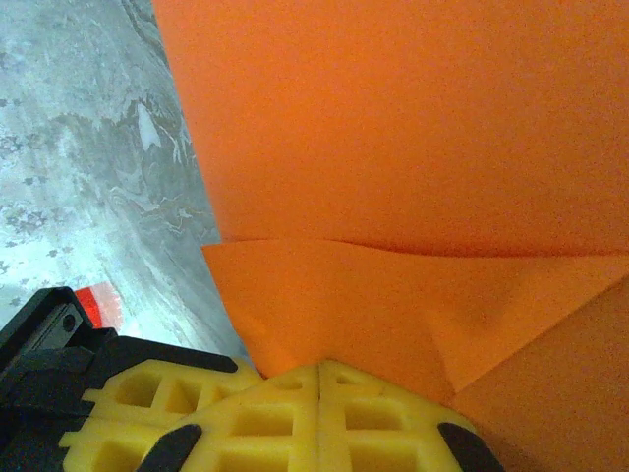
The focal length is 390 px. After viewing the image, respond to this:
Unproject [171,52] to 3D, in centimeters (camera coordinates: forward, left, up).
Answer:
(10.5, 4.0, 5.1)

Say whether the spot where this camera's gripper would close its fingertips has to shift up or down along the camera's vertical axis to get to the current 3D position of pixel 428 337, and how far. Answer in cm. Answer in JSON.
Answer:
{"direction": "up", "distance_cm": 1.8}

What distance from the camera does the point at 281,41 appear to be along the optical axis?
0.07 m

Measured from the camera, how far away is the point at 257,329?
113mm

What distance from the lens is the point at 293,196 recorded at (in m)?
0.08

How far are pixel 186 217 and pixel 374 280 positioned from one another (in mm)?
91

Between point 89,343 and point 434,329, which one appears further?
point 89,343

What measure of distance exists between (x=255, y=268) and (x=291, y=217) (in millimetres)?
25

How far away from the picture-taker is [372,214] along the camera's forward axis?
0.07 metres

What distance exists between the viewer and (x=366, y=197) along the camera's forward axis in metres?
0.07

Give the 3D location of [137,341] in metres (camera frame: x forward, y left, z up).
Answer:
(0.115, 0.054, -0.032)

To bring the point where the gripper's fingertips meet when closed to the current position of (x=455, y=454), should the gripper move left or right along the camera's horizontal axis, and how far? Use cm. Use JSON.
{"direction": "right", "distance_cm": 1.9}

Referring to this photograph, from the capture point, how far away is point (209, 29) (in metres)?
0.09

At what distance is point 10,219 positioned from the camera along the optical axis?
561mm

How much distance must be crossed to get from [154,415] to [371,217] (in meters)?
0.08

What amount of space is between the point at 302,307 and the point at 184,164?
0.221 feet

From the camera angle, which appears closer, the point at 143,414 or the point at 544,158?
the point at 544,158

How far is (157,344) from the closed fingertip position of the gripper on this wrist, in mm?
54

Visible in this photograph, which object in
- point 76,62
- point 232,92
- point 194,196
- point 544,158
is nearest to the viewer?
point 544,158

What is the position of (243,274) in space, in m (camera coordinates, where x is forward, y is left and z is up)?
(0.110, 0.021, -0.011)

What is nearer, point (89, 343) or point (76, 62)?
point (89, 343)

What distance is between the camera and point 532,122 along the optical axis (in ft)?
0.14

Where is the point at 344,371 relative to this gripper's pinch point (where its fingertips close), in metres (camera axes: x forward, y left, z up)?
(-0.009, -0.005, 0.006)

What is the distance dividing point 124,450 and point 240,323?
0.144ft

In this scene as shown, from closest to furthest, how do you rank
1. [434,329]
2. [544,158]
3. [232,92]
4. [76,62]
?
[544,158] < [434,329] < [232,92] < [76,62]

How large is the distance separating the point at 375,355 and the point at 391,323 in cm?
1.0

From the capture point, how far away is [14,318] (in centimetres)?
12.2
